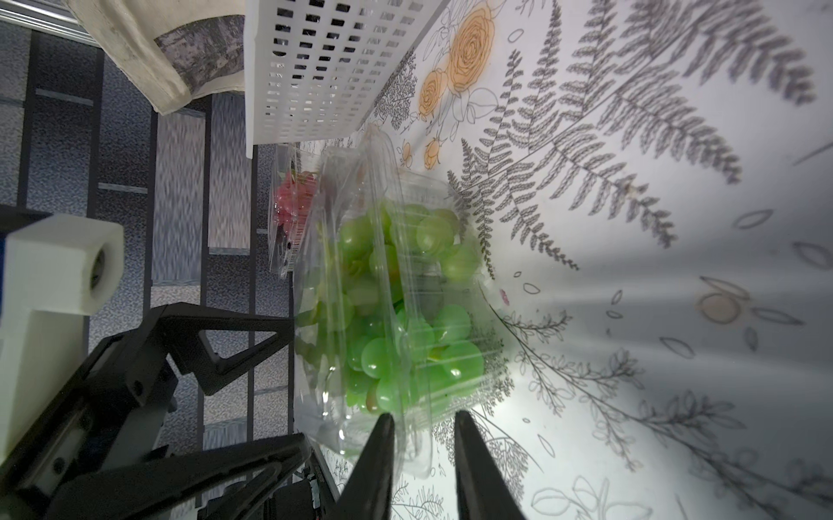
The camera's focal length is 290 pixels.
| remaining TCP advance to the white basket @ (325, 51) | 17 cm |
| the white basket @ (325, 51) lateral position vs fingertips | 6 cm to the left |
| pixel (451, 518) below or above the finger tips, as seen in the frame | below |
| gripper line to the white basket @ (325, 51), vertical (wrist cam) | 12 cm up |
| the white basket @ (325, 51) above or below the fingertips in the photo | above |
